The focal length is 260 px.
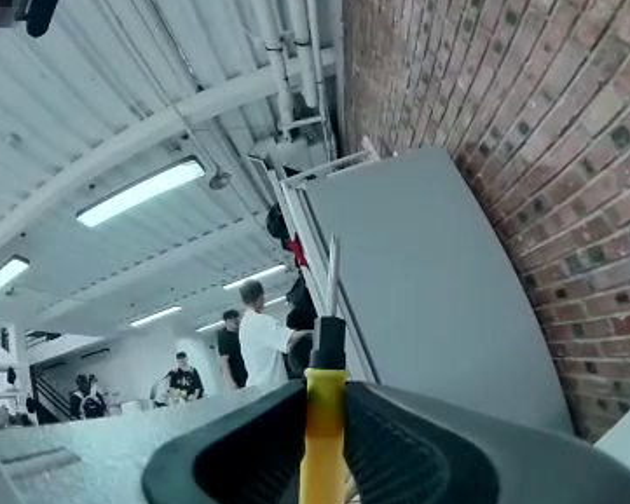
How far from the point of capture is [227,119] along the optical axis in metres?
2.008

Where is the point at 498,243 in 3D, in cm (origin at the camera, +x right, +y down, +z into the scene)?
(53.2, -2.8, 67.0)

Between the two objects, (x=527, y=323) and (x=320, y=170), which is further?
(x=320, y=170)

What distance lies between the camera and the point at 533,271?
640mm

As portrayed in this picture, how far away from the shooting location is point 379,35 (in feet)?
3.090

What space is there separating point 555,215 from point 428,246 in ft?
1.126

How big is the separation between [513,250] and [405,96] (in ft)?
2.451

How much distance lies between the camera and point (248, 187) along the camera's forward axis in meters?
2.918

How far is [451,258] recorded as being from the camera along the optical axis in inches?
26.35

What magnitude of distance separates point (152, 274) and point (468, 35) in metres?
4.175

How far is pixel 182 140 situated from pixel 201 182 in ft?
1.981

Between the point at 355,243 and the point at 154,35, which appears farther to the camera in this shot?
the point at 154,35

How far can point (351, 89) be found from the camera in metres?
1.524

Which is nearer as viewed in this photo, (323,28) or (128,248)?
(323,28)

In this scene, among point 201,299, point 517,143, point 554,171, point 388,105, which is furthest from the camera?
point 201,299

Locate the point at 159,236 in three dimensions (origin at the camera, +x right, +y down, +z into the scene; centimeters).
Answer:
(-198.0, -20.5, 312.8)

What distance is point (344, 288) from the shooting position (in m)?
0.674

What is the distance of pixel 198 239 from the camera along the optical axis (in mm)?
3473

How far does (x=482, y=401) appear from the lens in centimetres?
54.7

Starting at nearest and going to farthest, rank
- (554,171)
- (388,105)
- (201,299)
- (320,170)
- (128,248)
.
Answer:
(554,171) < (388,105) < (320,170) < (128,248) < (201,299)

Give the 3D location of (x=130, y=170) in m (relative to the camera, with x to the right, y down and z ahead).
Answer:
(-1.647, -0.730, 2.055)

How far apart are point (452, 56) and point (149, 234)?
3447 mm

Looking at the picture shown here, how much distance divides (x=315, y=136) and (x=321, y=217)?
1.572m
